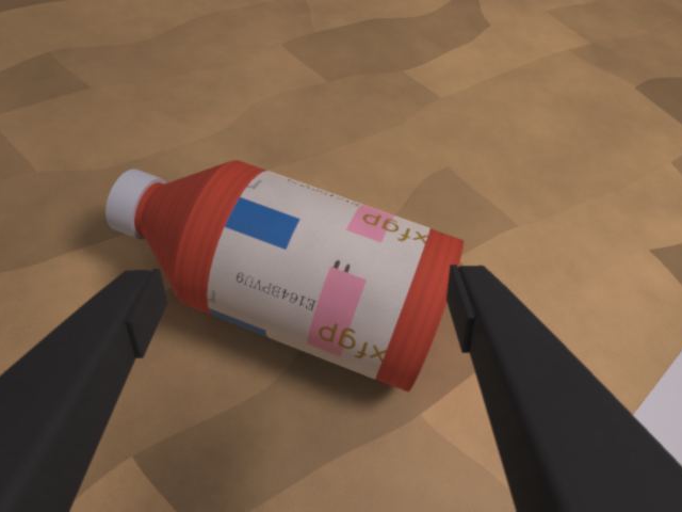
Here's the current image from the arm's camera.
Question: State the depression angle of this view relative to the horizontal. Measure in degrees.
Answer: 54 deg

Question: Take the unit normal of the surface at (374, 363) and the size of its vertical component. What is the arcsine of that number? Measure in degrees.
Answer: 8 deg

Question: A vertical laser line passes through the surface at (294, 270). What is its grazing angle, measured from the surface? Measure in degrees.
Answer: 53 deg

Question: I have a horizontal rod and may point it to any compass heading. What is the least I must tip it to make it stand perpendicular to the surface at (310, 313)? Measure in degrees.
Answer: 29 deg

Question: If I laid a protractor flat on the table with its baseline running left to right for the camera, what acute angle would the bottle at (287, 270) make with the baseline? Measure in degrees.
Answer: 21 deg

